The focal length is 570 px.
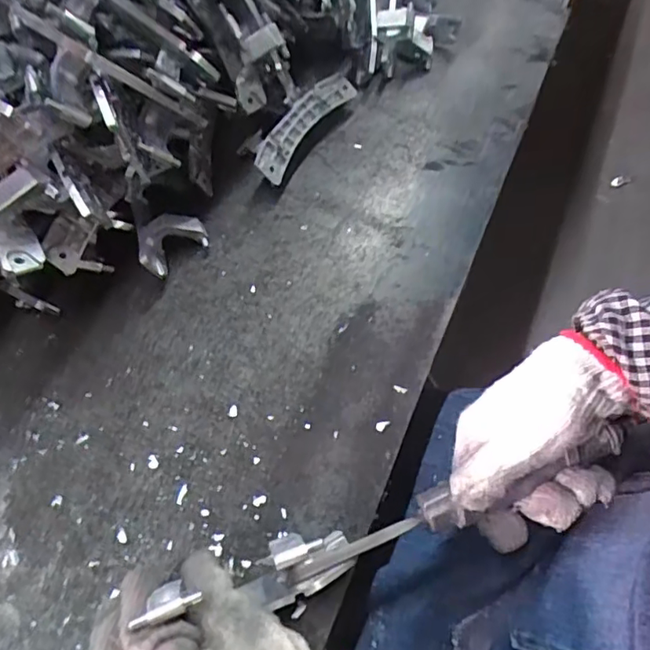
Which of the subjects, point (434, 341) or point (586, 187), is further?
point (586, 187)

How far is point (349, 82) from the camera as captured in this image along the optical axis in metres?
0.583

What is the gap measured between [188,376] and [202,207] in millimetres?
167

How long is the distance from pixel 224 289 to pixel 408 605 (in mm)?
290

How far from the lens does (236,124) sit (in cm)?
55.7

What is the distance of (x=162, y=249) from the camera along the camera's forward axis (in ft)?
1.592

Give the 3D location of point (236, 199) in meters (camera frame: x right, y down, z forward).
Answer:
(-0.083, -0.118, 0.532)

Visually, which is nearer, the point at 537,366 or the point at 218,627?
the point at 218,627

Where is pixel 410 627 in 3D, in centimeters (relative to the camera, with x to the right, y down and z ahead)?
(6.4, 22.7, 42.4)

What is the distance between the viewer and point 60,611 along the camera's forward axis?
35.4cm

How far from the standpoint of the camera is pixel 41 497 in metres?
0.390

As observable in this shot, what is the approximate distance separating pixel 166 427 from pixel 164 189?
0.223 meters

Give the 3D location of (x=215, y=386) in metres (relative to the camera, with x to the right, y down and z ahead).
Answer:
(-0.085, 0.048, 0.438)

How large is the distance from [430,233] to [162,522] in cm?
64.7

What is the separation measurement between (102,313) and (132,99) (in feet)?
0.553

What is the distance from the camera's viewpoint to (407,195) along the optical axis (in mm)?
796

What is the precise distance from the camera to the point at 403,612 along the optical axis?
0.432 meters

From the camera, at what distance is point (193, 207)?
51.7 cm

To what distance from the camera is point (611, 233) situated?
4.075 feet

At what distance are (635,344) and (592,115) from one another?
57.6 cm

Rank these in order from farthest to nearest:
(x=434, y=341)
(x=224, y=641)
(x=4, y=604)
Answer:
(x=434, y=341)
(x=4, y=604)
(x=224, y=641)

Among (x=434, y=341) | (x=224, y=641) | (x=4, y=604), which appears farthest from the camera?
(x=434, y=341)
